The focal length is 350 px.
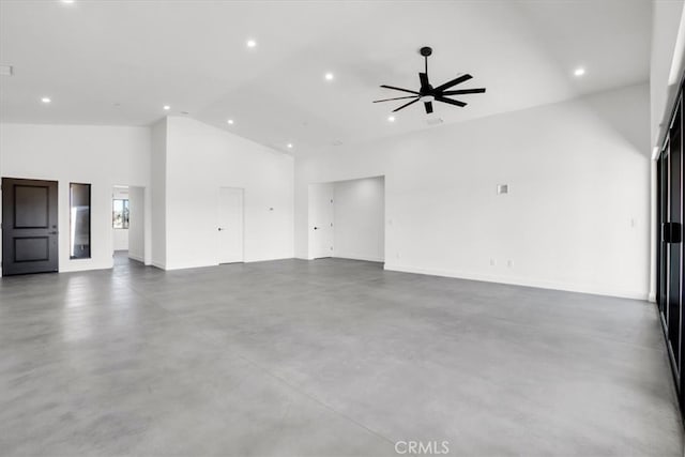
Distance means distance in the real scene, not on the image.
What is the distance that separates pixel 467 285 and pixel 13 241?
9.74 meters

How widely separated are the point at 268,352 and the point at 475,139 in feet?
19.6

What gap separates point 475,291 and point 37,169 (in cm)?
975

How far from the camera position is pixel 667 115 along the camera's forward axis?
2.98m

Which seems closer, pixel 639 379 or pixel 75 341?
pixel 639 379

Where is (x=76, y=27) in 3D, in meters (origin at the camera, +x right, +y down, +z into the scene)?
(-3.35, -2.53, 4.40)

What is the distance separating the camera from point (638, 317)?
14.7 feet

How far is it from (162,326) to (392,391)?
2879 millimetres

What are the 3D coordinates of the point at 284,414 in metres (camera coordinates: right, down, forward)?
(-0.37, 1.19, 2.24)

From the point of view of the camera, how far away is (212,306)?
199 inches

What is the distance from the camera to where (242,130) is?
373 inches

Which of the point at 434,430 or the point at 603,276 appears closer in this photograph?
the point at 434,430

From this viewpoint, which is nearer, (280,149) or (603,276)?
(603,276)

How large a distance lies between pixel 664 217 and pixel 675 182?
146 cm

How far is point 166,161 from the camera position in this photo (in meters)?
8.69

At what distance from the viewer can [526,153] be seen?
21.4ft

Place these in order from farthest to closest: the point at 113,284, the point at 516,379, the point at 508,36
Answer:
the point at 113,284
the point at 508,36
the point at 516,379

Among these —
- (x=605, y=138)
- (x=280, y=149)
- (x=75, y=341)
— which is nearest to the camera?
(x=75, y=341)

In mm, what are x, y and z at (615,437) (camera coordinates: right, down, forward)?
(1575, 1202, 2014)

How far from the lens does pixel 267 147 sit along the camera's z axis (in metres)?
10.7

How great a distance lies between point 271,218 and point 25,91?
6.24 m

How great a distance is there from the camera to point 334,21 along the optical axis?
4637mm

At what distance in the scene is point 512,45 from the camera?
15.4 feet
